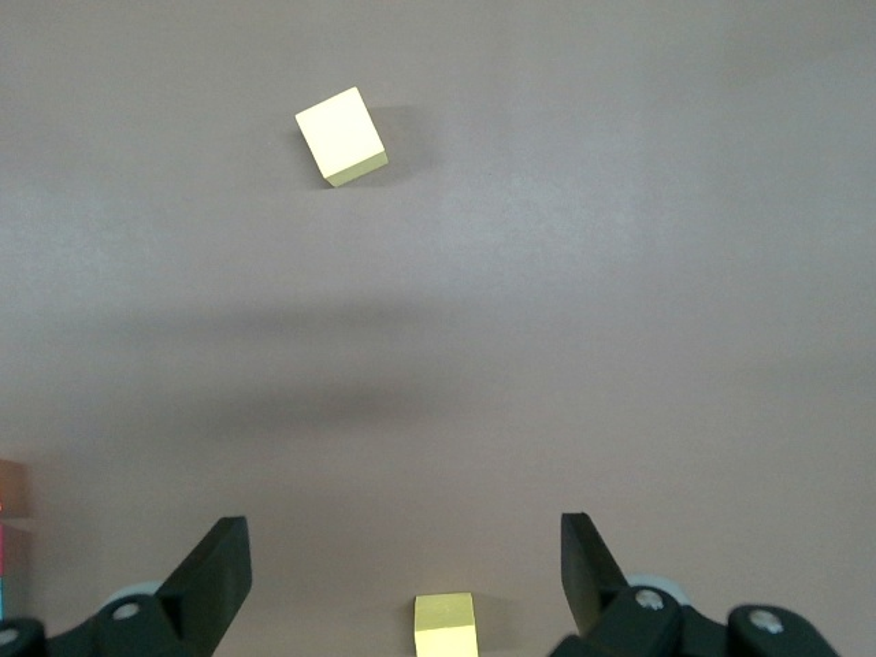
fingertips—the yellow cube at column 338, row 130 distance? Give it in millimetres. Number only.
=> 394
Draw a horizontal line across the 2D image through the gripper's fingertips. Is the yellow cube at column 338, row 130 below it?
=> no
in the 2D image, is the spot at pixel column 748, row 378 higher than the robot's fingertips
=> yes
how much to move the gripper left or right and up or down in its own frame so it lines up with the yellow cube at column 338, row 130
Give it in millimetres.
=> left 77; up 200
